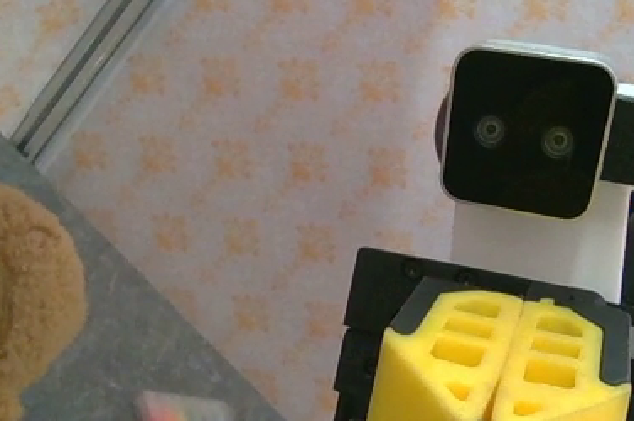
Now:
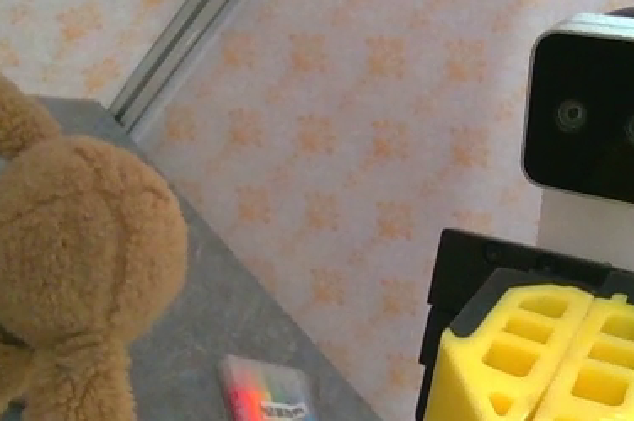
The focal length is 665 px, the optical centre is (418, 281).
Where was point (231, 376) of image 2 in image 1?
[149, 412]
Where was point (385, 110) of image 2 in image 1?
[301, 133]
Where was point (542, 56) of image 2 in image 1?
moved
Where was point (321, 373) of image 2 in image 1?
[246, 402]
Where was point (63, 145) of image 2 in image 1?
out of view
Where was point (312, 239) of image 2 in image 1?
[233, 266]
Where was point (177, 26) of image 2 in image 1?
[81, 51]
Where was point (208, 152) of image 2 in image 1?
[120, 180]
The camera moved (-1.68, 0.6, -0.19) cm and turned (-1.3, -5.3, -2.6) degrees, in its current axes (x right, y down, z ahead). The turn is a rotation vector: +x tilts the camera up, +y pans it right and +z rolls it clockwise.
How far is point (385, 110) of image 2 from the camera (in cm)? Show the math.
In image 1: (301, 133)
Lens distortion: small
With the camera's turn undone = (301, 133) rotated by (1.3, 5.3, 2.6) degrees = (370, 115)
Shift in x = 370 − 385 = -15 px
Pixels from centre = 370 − 418 = -48 px
Depth = (focal length × move right − pixels from centre × move ahead) / shift = (665 × (-1.68) − (-48) × (-0.19)) / (-15) = (-1117.2 − 9.12) / (-15) = -1126.32 / (-15) = 75.1 cm
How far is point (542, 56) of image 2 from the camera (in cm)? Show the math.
In image 1: it moved, so can't triangulate
Depth ≈ 16.8 cm
